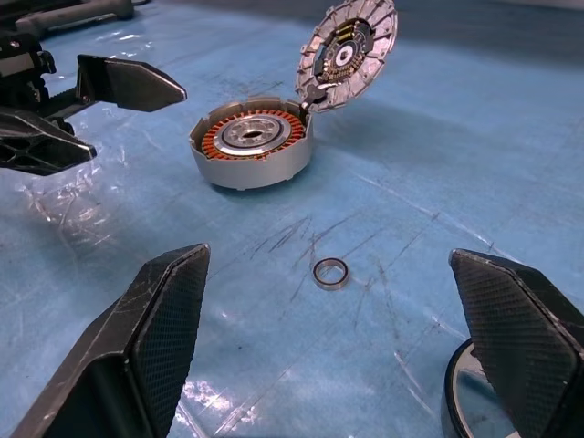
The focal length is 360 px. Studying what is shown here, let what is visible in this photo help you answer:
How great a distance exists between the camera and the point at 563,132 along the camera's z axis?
26.6cm

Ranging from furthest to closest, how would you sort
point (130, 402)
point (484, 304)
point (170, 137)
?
point (170, 137) → point (484, 304) → point (130, 402)

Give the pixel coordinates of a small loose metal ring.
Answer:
(330, 273)

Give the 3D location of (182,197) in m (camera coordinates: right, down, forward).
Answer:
(-0.079, -0.017, 0.270)

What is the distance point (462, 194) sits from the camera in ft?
0.762

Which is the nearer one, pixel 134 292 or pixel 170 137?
pixel 134 292

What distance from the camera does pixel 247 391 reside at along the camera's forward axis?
0.534ft

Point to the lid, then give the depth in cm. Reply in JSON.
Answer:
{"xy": [348, 52], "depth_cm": 26.1}

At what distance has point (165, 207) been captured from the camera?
0.265 metres

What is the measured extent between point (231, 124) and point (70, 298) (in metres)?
0.164

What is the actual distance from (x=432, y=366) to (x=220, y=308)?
0.109m

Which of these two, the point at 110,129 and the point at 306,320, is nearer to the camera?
the point at 306,320

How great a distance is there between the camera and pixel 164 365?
0.072 meters

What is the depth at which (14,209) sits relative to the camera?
0.958ft

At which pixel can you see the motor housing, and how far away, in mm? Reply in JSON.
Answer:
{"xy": [253, 146], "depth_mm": 256}

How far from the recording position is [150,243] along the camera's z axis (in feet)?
0.799

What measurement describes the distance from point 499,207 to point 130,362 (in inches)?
8.89

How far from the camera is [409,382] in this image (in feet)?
0.509

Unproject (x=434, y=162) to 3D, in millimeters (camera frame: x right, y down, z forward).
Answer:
(105, -41, 259)

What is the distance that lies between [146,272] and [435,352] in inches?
5.42
